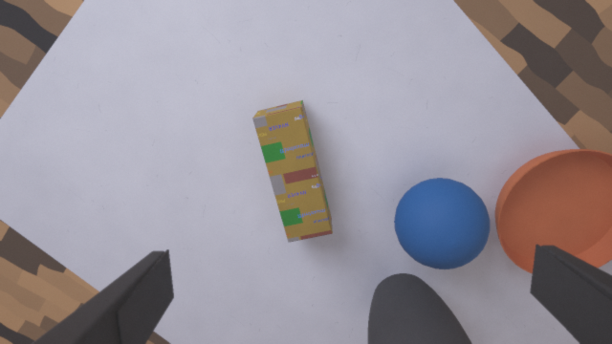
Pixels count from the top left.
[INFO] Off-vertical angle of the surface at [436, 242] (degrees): 68°
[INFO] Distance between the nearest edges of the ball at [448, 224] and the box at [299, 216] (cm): 4.7 centimeters
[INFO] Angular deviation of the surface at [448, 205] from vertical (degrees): 42°
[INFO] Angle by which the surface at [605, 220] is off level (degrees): 0°
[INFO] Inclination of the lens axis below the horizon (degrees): 71°
